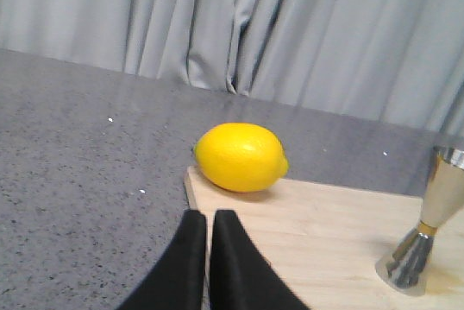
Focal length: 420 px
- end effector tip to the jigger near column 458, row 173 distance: 25 centimeters
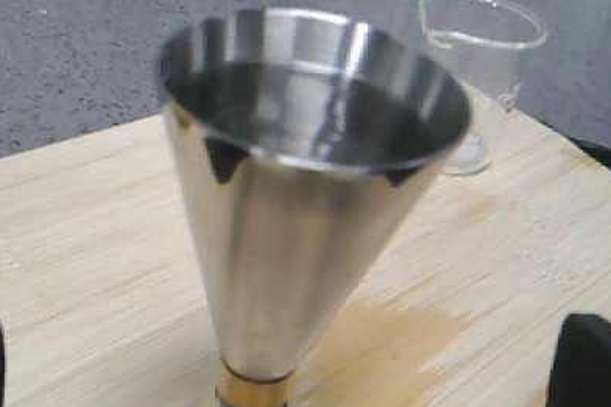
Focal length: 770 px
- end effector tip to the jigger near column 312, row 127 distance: 4 centimeters
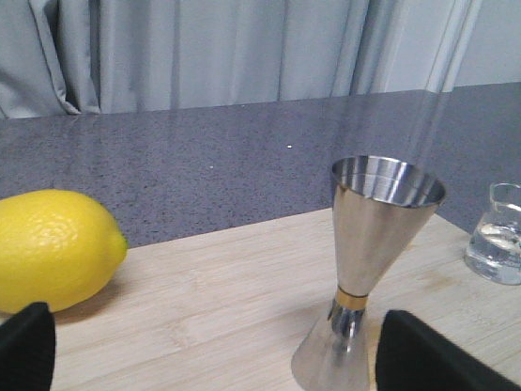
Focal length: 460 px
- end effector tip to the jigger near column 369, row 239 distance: 10 centimeters
